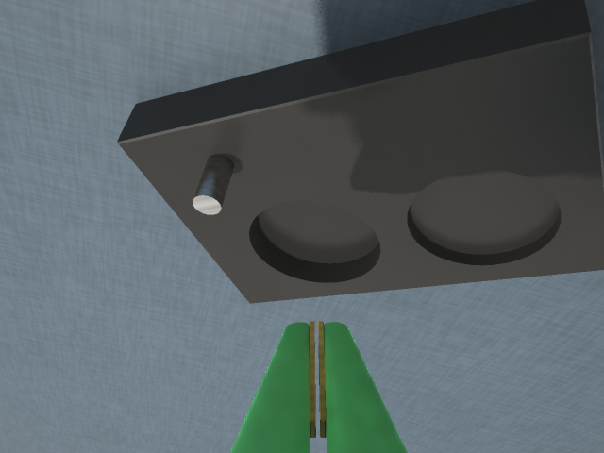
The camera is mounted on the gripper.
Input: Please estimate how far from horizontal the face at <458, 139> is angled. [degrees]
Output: about 0 deg
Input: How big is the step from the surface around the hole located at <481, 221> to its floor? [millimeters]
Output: about 4 mm
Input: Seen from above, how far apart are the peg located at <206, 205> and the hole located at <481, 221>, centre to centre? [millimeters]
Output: about 67 mm
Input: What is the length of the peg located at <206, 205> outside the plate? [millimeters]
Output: about 14 mm
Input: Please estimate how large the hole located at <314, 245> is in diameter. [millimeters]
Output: about 37 mm
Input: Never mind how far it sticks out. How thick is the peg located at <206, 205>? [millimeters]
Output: about 7 mm
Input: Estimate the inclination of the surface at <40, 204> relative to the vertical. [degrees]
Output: about 90 deg
